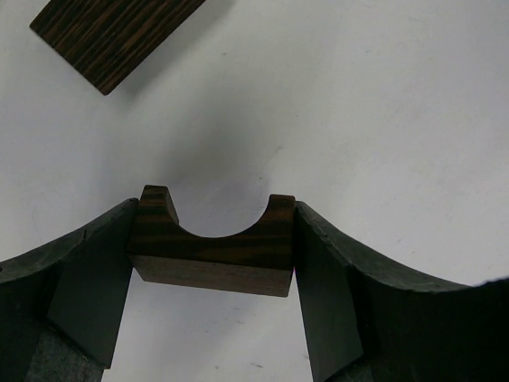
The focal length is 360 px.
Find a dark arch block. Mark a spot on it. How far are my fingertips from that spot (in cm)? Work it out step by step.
Where the fingertips would meet: pixel (214, 207), depth ≈ 14.9 cm
Dark arch block: pixel (202, 264), depth ≈ 12.1 cm
Forward = object depth - fingertip depth = 12.1 - 14.9 = -2.8 cm
Right of the fingertips ≈ -0.3 cm
Down from the fingertips ≈ 1.6 cm
Distance = √(forward² + right² + down²) = √((-2.8)² + (-0.3)² + 1.6²) = 3.2 cm
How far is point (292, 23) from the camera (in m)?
0.14
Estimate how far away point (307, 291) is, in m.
0.11
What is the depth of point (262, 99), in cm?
15.1
